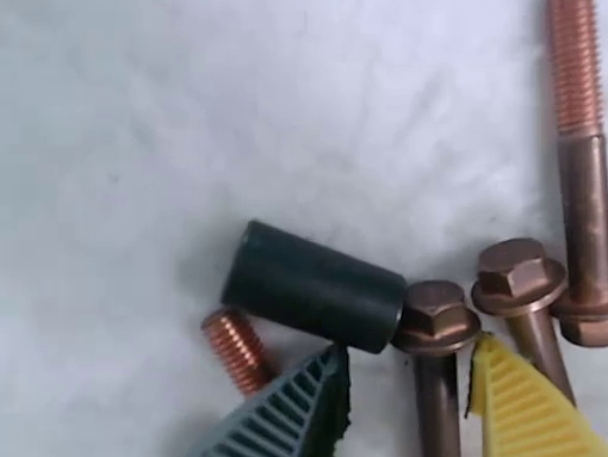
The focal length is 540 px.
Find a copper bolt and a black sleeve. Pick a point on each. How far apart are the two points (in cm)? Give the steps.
Copper bolt: at (436, 390), depth: about 12.6 cm
Black sleeve: at (311, 285), depth: about 10.9 cm
Gap in the image plane: about 3.7 cm
Depth gap = 12.6 - 10.9 = 1.7 cm
Distance = sqrt(gap in the image plane^2 + depth gap^2) = sqrt(3.7^2 + 1.7^2) = 4.1 cm
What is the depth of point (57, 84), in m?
0.105
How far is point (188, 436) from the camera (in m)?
0.127
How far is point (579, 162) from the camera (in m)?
0.121
